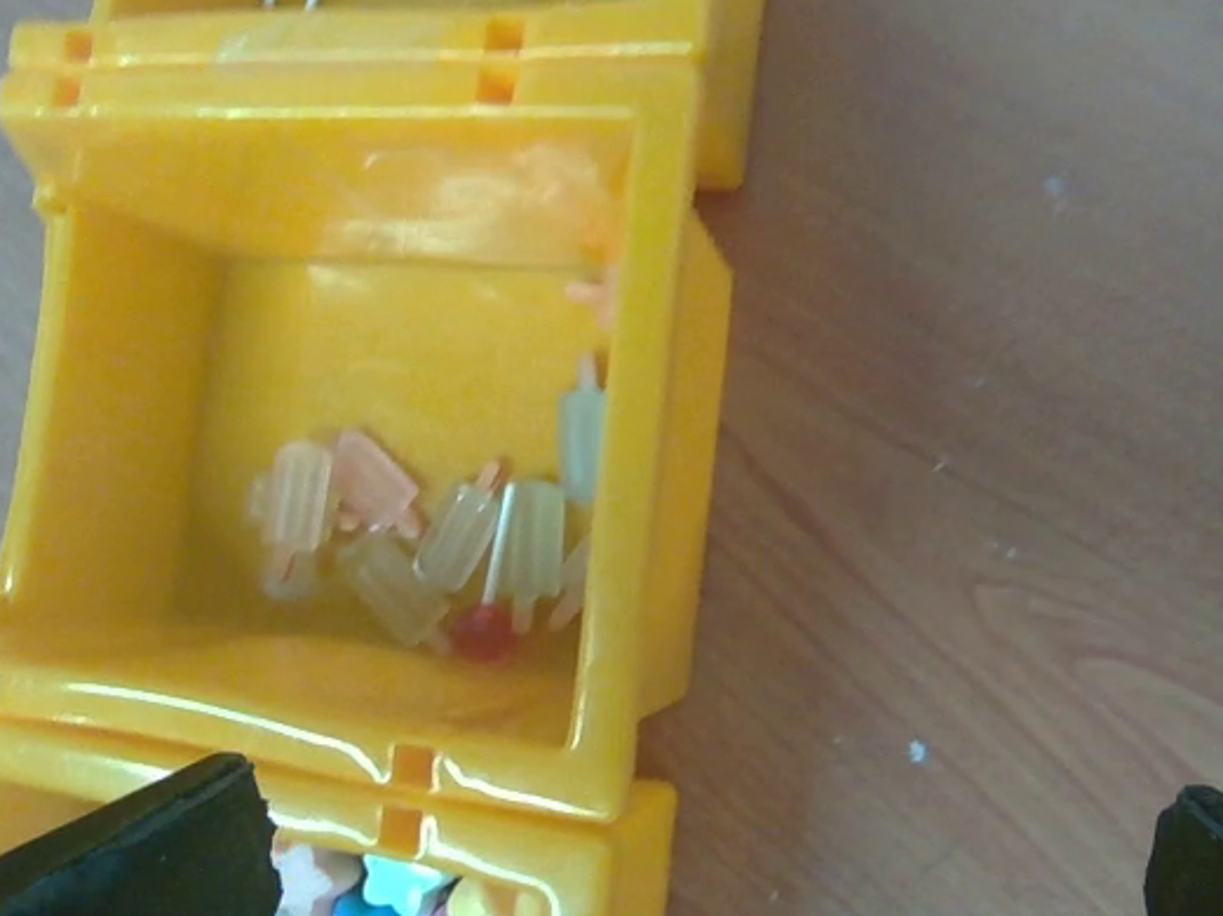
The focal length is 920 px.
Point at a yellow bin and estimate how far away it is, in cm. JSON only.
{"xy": [292, 254], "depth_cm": 24.2}
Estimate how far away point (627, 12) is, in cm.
14.8
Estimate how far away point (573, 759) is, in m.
0.140
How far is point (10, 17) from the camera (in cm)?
28.1
